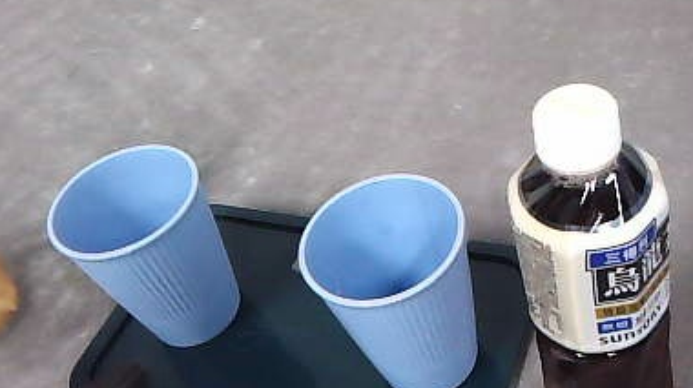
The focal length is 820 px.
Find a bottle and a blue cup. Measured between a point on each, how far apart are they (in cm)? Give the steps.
Bottle: at (588, 199), depth: about 29.7 cm
Blue cup: at (130, 217), depth: about 49.2 cm
Difference across the image: about 24.0 cm
Depth difference = 49.2 - 29.7 = 19.5 cm
Straight-line distance = sqrt(difference across the image^2 + depth difference^2) = sqrt(24.0^2 + 19.5^2) = 30.9 cm
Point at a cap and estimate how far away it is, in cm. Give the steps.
Pixel: (575, 117)
Edges: (577, 84), (577, 173)
Span in pixels = 173 - 84 = 89 px
Actual span: about 3.3 cm
Depth = focal length * actual span / span in pixels = 820 * 3.3 / 89 = 30.4 cm
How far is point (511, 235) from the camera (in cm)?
52.4
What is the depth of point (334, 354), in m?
0.483
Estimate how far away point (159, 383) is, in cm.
49.3
